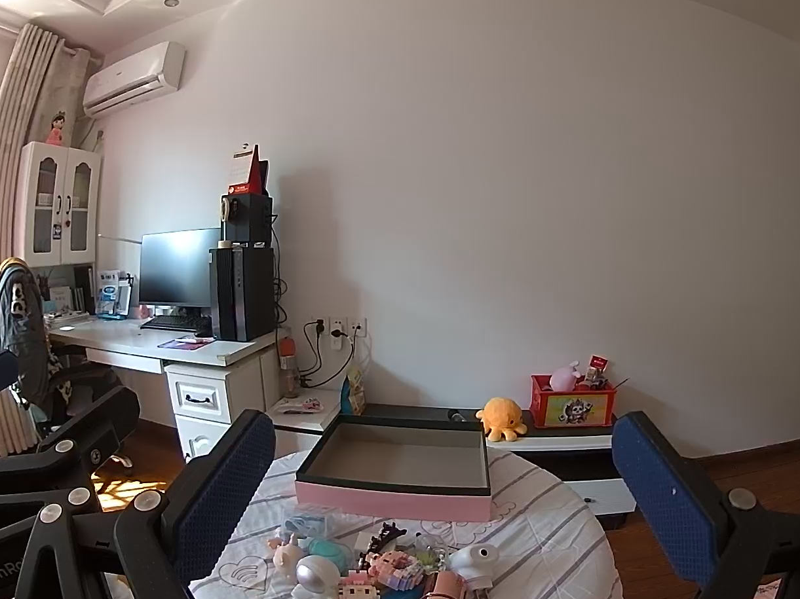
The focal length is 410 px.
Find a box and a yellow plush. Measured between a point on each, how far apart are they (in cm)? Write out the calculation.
Box: at (369, 465), depth ≈ 65.0 cm
Yellow plush: at (500, 417), depth ≈ 143.8 cm
Offset in the image plane ≈ 37.4 cm
Depth offset = 143.8 - 65.0 = 78.8 cm
Straight-line distance = √(offset in the image plane² + depth offset²) = √(37.4² + 78.8²) = 87.2 cm
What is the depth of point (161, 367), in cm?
124.4
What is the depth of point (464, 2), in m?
1.584
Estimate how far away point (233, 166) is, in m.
1.469
